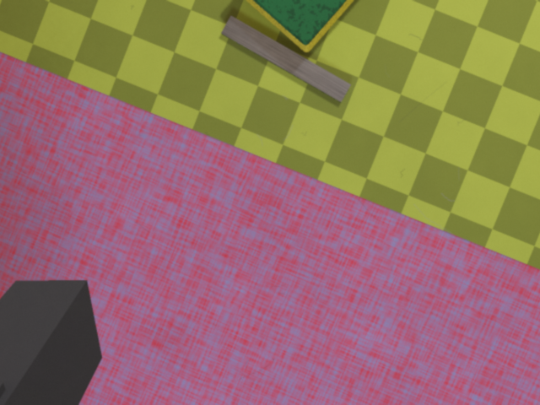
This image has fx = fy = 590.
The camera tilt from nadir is 6 deg.
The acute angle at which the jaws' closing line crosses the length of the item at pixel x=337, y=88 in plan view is 30 deg.
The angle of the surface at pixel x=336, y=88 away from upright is 90 deg.
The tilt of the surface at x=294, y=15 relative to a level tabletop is 0 deg.
